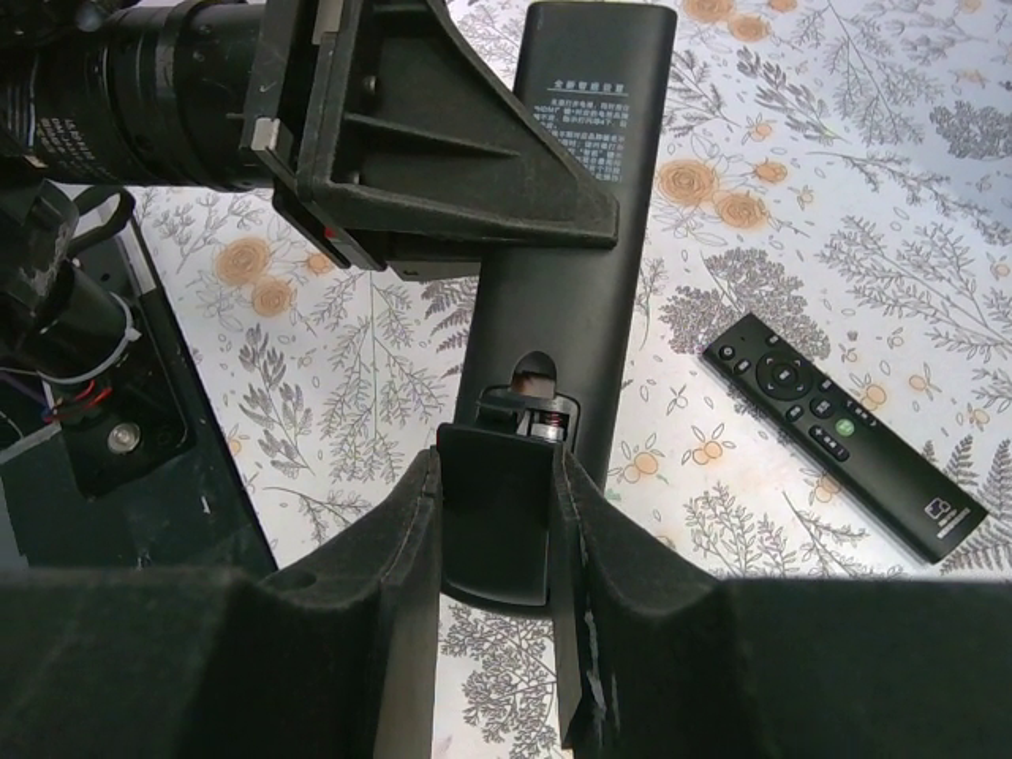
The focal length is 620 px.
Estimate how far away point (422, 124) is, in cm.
17.7
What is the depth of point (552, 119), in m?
0.18
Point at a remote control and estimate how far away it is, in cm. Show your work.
Position in the image: (865, 457)
Edge pixels: (819, 462), (867, 409)
Apparent size = √((867 − 819)² + (462 − 409)²) = 72 px
Actual size ≈ 3.8 cm
Depth = focal length × actual size ÷ apparent size = 620 × 3.8 ÷ 72 = 32.7 cm
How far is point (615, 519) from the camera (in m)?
0.10
